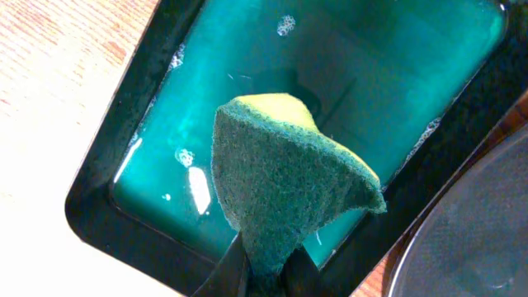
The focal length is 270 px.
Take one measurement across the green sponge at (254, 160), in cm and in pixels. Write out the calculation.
True span: about 4.8 cm
Opposite edges: (216, 112), (312, 233)
Span in pixels = sqrt((312 - 216)^2 + (233 - 112)^2) = 154 px
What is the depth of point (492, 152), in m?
0.186
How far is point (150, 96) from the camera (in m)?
0.177
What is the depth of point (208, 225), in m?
0.206
